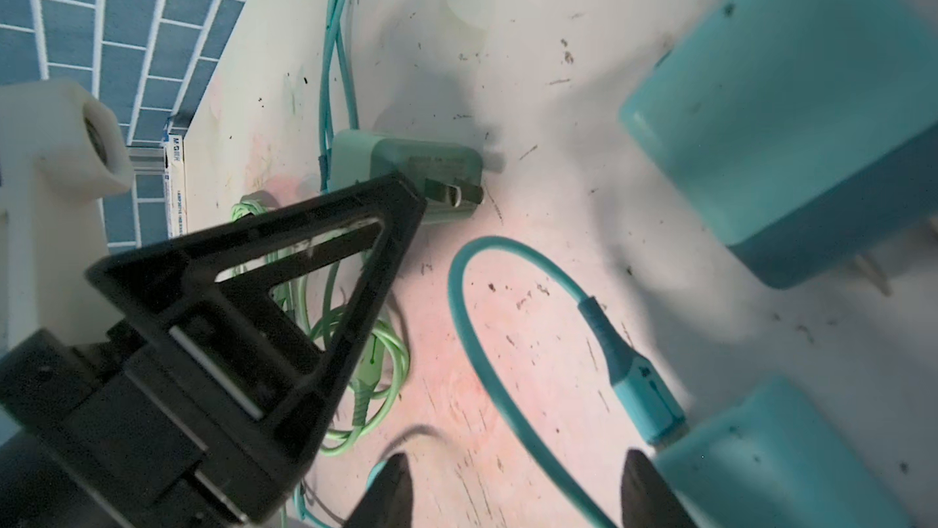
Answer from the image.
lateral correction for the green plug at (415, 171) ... Left
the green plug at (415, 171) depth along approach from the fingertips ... 8.0 cm
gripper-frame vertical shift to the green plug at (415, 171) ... 3.4 cm up
